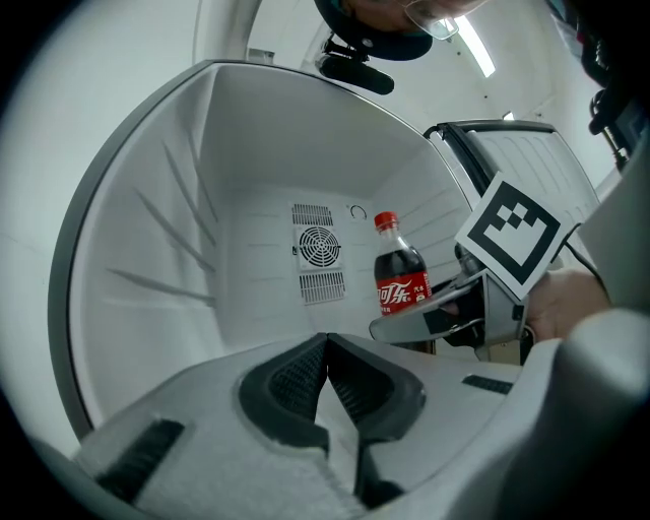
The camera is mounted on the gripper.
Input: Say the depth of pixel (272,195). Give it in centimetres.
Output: 28 centimetres
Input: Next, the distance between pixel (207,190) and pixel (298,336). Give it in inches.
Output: 10 inches
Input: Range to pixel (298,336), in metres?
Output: 0.23 metres
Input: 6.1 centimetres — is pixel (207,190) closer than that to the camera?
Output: nope
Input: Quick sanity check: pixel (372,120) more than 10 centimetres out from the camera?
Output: yep
